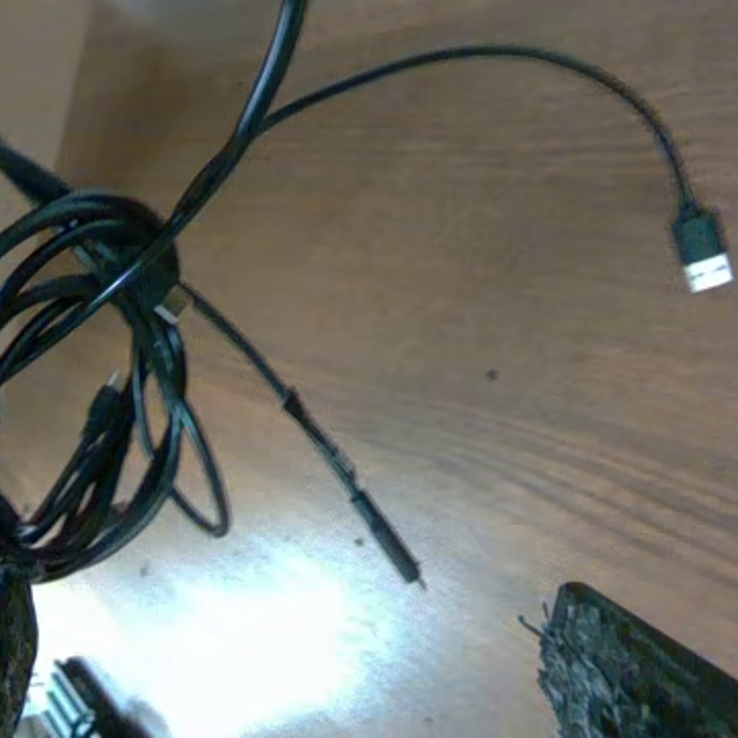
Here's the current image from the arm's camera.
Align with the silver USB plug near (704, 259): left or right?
Right, no doubt.

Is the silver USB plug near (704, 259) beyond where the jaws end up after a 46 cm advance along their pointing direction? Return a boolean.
False

